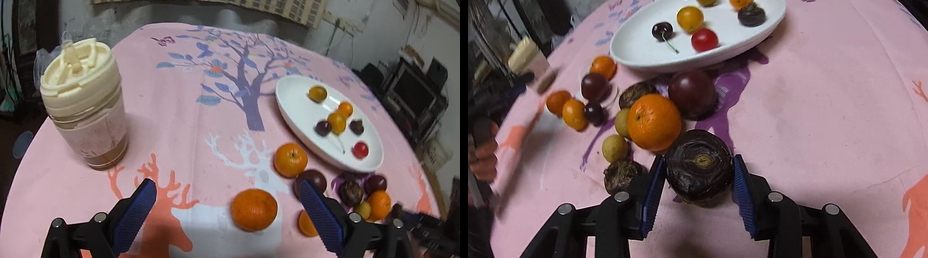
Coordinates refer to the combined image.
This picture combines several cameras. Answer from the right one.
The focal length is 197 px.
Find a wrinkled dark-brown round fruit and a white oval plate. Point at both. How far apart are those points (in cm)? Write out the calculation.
Wrinkled dark-brown round fruit: pixel (698, 171), depth: about 10.5 cm
White oval plate: pixel (640, 54), depth: about 25.8 cm
Difference across the image: about 13.8 cm
Depth difference = 25.8 - 10.5 = 15.3 cm
Straight-line distance = sqrt(difference across the image^2 + depth difference^2) = sqrt(13.8^2 + 15.3^2) = 20.6 cm
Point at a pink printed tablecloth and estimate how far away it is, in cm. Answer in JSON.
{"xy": [826, 100], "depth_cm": 14.0}
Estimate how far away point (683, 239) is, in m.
0.109
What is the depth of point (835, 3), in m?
0.223
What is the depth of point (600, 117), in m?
0.199
